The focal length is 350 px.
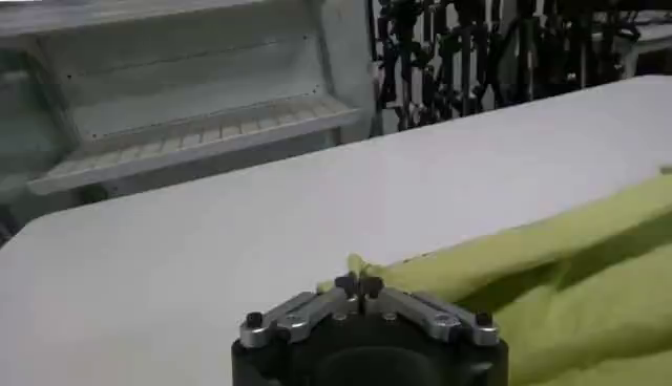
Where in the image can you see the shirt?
(546, 273)

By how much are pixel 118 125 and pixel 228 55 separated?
17.90 inches

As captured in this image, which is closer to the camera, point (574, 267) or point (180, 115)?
point (574, 267)

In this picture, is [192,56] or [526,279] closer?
[526,279]

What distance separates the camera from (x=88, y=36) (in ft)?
3.55

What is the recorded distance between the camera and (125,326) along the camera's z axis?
274mm

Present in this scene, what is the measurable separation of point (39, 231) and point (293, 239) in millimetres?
364

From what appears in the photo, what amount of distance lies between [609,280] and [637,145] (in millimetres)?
300

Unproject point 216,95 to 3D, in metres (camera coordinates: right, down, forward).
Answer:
(-0.438, -0.370, 1.260)

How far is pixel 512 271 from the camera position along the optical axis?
26.5 cm

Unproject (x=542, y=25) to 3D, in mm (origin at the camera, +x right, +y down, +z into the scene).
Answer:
(809, -677, 1353)

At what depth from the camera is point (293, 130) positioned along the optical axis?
1.02m

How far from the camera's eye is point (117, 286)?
32.4cm

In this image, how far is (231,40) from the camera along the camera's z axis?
120.5 centimetres

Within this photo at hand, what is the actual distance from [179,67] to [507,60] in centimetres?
128.1

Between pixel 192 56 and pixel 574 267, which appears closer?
pixel 574 267

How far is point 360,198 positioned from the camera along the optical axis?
1.360 ft

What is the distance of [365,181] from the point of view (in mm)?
455
